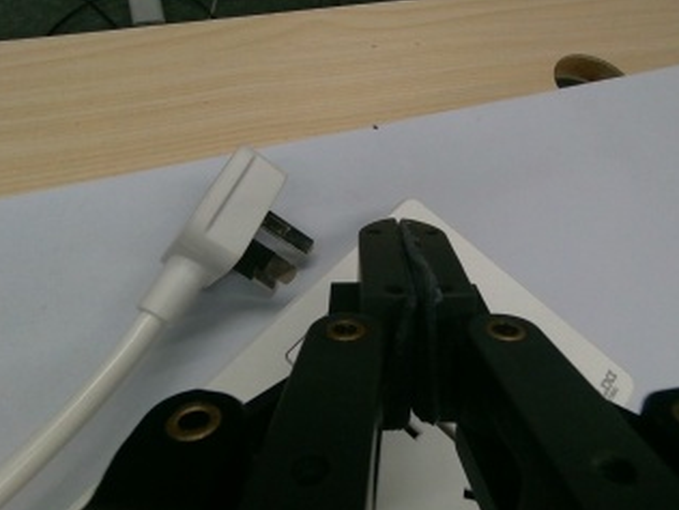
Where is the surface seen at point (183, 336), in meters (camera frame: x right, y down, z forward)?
(-0.046, 0.024, 0.140)

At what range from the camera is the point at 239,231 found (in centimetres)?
12.2

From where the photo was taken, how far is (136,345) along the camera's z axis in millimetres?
117

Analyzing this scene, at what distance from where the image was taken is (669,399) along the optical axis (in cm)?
6.0

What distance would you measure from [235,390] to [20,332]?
0.231ft

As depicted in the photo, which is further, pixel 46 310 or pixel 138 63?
pixel 138 63

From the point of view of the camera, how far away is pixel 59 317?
0.454ft

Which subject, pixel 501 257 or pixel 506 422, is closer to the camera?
pixel 506 422

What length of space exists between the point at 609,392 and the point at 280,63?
0.636 feet

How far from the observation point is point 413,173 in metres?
0.177

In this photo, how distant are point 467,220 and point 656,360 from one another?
0.080m

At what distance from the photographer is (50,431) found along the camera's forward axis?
0.107 metres

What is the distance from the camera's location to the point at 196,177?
0.166 metres

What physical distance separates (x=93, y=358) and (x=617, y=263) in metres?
0.178

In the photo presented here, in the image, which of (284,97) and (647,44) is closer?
(284,97)

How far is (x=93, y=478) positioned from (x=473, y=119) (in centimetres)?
18.0

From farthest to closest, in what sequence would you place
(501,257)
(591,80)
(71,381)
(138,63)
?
(591,80), (138,63), (501,257), (71,381)

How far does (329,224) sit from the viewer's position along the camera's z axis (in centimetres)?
16.3

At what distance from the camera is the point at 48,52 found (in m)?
0.208

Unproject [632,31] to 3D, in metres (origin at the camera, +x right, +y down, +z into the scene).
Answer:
(0.182, -0.138, 0.277)

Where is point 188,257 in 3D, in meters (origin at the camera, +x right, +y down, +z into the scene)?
(-0.039, 0.001, 0.123)

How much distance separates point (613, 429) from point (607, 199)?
0.512ft

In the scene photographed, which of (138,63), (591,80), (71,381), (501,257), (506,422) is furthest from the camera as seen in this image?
(591,80)
